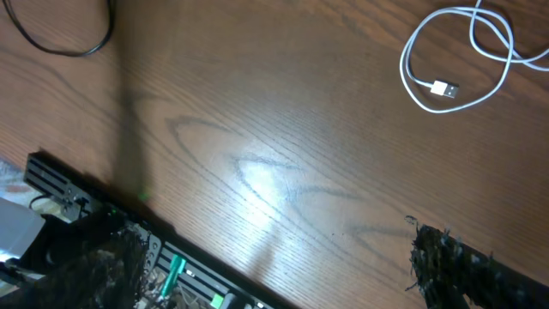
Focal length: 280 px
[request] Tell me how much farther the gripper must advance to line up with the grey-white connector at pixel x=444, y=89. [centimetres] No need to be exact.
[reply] About 24 cm.
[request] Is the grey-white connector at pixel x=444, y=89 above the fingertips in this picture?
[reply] Yes.
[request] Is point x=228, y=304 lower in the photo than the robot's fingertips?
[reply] Yes.
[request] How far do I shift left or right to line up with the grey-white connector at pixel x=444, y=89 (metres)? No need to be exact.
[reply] About 0.19 m right, I think.
